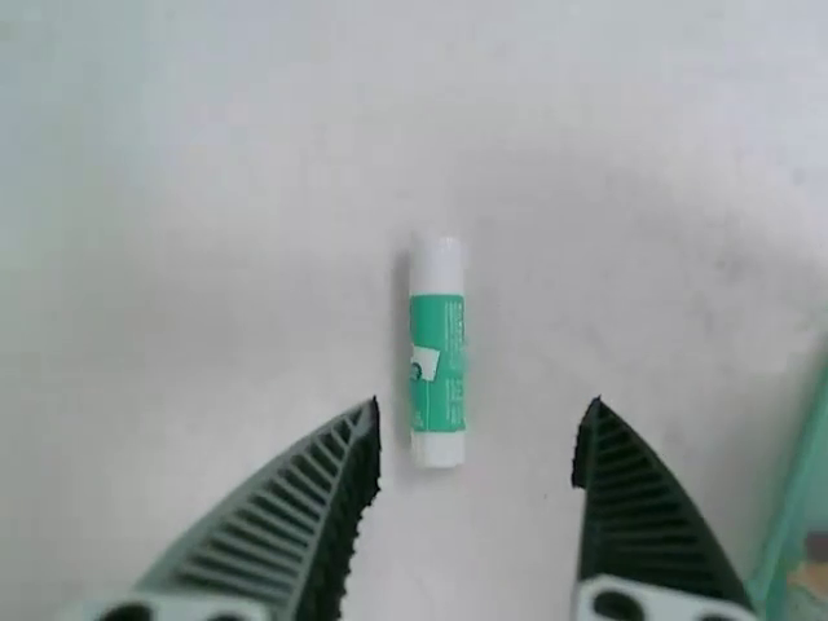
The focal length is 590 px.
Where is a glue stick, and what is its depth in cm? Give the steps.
Pixel: (439, 348)
Endpoints: (411, 352), (463, 352)
Span in the image = 463 - 411 = 52 px
Physical span ~ 1.9 cm
Depth = focal length * physical span / span in the image = 590 * 1.9 / 52 = 21.6 cm
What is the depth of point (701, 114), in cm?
21.6
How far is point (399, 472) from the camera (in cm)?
22.9
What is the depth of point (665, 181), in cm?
21.7
